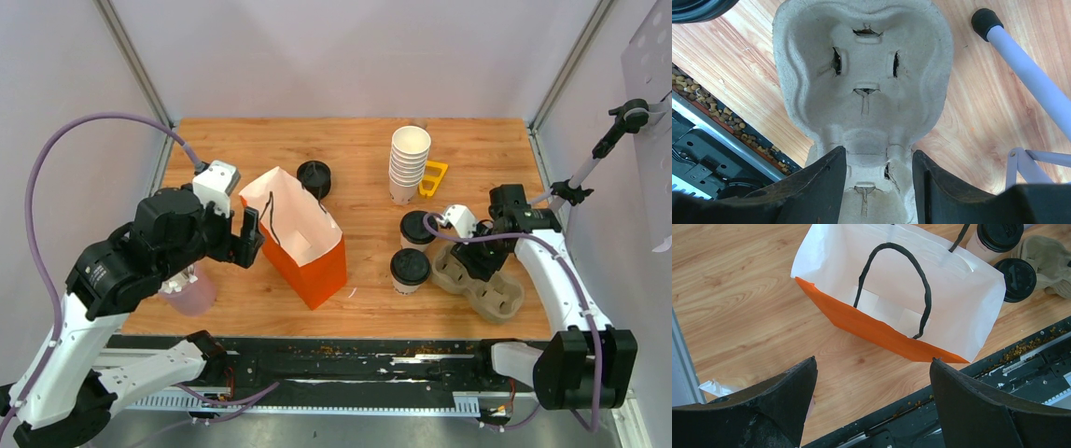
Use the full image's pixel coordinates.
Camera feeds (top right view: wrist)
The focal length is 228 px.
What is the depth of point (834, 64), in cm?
17.0
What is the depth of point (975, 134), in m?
0.266
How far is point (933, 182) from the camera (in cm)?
8.8
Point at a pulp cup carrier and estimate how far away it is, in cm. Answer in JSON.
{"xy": [864, 79], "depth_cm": 18.1}
